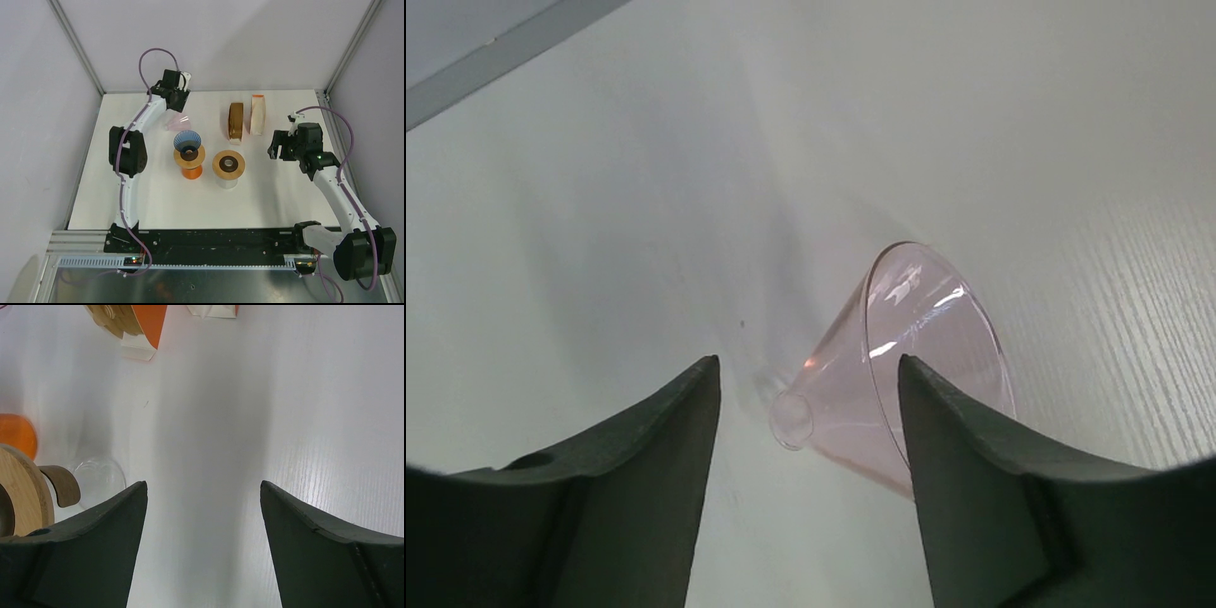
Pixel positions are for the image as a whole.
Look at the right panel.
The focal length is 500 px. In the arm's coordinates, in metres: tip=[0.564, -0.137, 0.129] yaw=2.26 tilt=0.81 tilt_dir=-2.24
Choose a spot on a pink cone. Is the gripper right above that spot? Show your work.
Pink cone: at (925, 343)
Spot straight below the gripper: (859, 322)
Gap right in the image: about 0.034 m
Gap up in the image: about -0.010 m
Image right, in the arm's axes = (cos(yaw), sin(yaw)) = (cos(2.26), sin(2.26)) = (-0.636, 0.772)
Image up, in the arm's axes = (-sin(yaw), cos(yaw)) = (-0.772, -0.636)
Move = gap right * image right + gap up * image up = 0.034 * (-0.636, 0.772) + (-0.010) * (-0.772, -0.636) = (-0.014, 0.033) m
Goal = tip + move = (0.564, -0.137) + (-0.014, 0.033) = (0.550, -0.104) m
Distance to move = sqrt((-0.014)^2 + 0.033^2) = 0.036 m
Lined up (within 0.02 m)? 0.036 >= 0.02, so no
